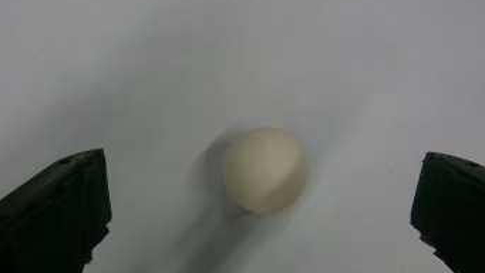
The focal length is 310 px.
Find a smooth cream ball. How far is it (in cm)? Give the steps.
Location: (265, 169)
Edge pixels: (259, 128), (270, 212)
Size in pixels = √((270 − 259)² + (212 − 128)²) = 85 px
Physical size ≈ 3.8 cm
Distance from the camera = focal length × physical size / size in pixels = 310 × 3.8 / 85 = 13.9 cm
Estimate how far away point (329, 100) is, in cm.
17.5
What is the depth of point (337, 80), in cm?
17.7
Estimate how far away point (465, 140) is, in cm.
17.7
